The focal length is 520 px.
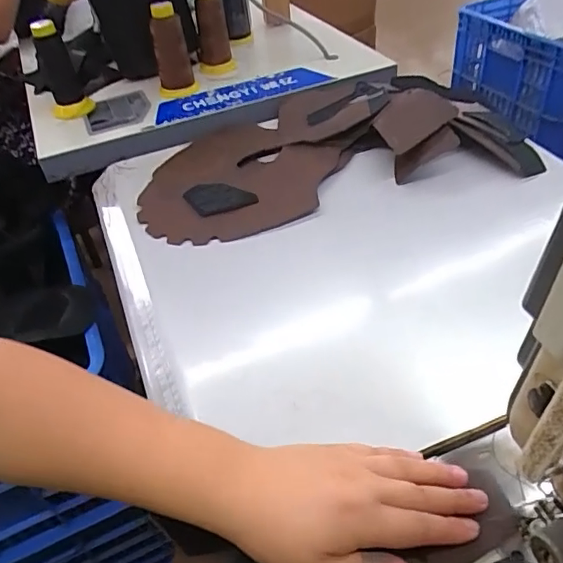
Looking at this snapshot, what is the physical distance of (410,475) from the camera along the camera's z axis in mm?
324

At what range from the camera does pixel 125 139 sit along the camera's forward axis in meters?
0.68

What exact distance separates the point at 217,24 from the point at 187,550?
0.69 meters

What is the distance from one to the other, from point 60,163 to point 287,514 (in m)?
0.56

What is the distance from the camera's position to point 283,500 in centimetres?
28.3

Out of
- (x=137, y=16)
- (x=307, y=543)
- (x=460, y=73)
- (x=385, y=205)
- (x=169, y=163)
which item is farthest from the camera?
(x=460, y=73)

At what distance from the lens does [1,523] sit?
69.3 centimetres

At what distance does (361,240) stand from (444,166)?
0.15 metres

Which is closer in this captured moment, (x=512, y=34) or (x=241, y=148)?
(x=241, y=148)

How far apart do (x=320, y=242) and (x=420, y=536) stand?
1.052 feet

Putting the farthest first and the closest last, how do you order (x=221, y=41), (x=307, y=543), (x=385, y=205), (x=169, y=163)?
(x=221, y=41), (x=169, y=163), (x=385, y=205), (x=307, y=543)

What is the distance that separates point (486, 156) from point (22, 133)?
83.3 centimetres

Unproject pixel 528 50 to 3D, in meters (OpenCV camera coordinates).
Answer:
(0.511, -0.479, 1.093)

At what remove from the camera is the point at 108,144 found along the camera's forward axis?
0.68m

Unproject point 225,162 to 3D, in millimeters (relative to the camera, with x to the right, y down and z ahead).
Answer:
(-67, -142, 622)

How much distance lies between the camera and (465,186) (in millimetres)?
577

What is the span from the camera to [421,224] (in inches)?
22.20

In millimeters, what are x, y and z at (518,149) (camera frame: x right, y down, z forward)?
(269, -149, 596)

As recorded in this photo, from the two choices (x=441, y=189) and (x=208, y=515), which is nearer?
(x=208, y=515)

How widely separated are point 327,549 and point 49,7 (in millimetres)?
923

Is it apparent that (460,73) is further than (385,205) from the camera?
Yes

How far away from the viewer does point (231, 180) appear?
1.950 ft

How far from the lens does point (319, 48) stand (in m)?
0.78
